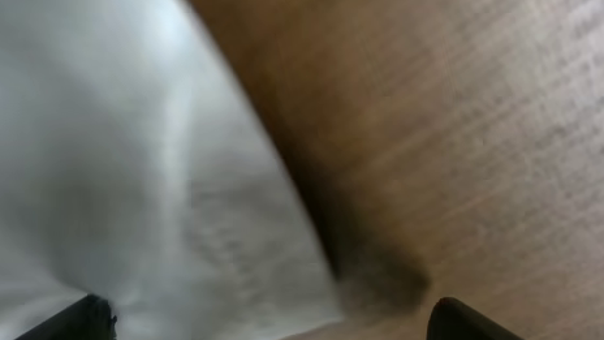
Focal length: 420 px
- the white fabric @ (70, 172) left-right offset from the fingertips: Left: 40 mm
- tool-frame up/down offset to the white fabric: Up: 34 mm
